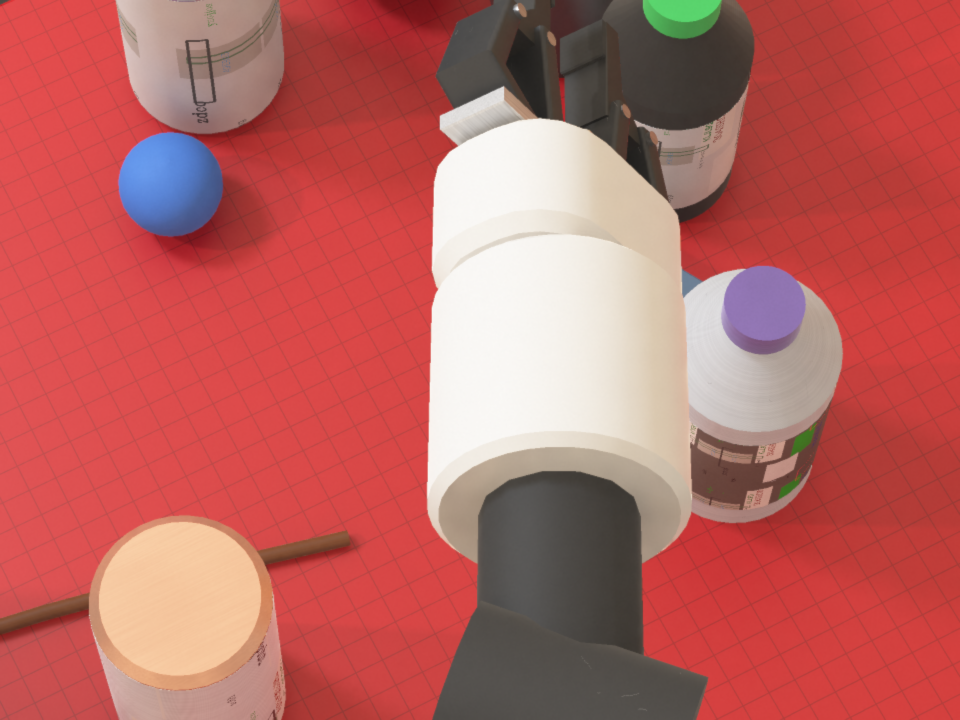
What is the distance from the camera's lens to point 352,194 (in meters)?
1.365

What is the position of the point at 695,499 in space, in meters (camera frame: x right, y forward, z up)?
(0.086, 1.297, -0.056)

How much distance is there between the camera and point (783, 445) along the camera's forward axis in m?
1.238

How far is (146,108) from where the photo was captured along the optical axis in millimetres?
1371

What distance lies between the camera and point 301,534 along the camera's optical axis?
51.38 inches

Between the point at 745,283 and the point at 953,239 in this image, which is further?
the point at 953,239

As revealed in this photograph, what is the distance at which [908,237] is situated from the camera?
136.1 centimetres

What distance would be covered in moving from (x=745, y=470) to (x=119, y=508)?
0.253 m

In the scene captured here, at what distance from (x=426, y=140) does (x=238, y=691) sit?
0.969 feet

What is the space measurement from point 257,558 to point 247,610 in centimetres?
2.1

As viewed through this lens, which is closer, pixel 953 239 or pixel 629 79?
pixel 629 79

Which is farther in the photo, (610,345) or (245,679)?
(245,679)

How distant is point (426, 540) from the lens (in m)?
1.305

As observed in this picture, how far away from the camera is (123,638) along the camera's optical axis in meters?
1.159

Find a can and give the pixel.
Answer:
(187,624)

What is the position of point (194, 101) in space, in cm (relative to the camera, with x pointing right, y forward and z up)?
(-11.8, 134.3, 10.6)

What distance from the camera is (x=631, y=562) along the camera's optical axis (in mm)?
855

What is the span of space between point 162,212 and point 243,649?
236mm
